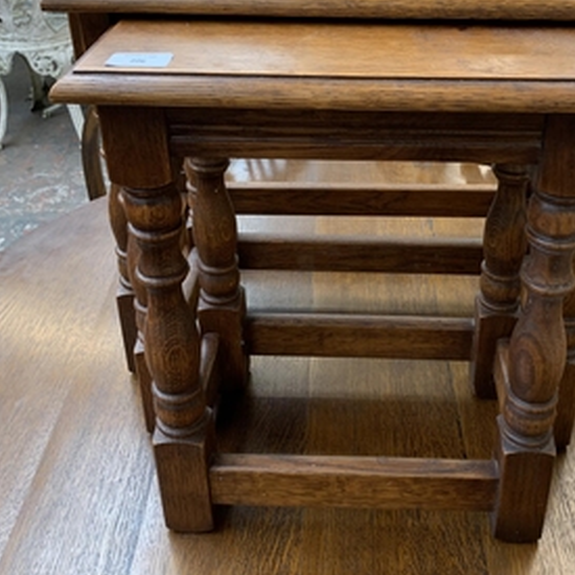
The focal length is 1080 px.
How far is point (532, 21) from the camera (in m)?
0.738
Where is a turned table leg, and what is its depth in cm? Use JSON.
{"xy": [542, 320], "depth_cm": 76.3}
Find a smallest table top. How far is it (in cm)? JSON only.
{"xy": [356, 67], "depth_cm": 66.8}
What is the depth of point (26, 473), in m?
0.890
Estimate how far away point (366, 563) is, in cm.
82.6
